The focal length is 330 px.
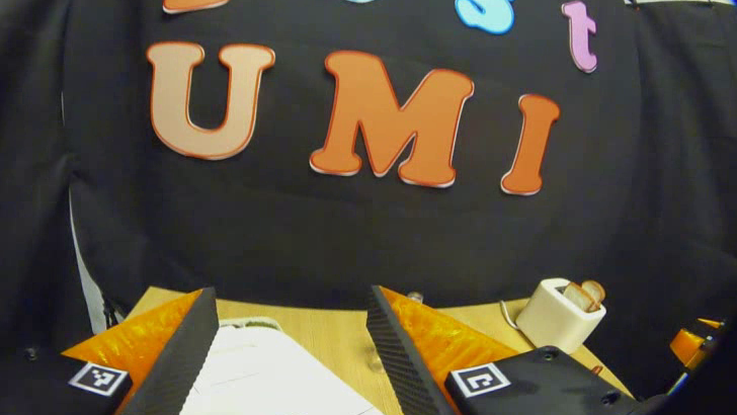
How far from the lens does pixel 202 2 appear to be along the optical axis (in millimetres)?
551

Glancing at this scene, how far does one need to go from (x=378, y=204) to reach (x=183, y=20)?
712mm

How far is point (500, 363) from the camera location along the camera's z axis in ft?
0.28

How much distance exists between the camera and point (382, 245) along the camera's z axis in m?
0.84

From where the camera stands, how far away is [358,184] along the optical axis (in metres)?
0.78

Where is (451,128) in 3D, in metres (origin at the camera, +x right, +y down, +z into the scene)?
(0.210, -0.211, 0.759)

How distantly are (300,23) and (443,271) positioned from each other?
2.705 feet

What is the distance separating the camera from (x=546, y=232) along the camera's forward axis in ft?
3.08

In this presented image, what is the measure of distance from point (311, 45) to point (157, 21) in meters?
0.41

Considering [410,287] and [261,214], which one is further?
[410,287]

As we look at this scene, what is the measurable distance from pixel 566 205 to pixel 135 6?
142.7 cm

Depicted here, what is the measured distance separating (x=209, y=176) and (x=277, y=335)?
1.565ft

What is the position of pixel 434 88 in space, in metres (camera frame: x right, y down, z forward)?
(0.171, -0.311, 0.717)

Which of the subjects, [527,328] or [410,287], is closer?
[527,328]

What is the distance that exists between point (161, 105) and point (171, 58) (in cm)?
13.9

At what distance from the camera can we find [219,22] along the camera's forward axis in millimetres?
579

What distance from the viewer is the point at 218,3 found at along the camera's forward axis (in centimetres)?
56.1

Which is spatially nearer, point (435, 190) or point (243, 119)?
point (243, 119)

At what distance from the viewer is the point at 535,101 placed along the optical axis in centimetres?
77.7

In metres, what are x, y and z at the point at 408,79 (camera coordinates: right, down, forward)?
(0.106, -0.331, 0.702)

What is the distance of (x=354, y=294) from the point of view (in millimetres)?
890
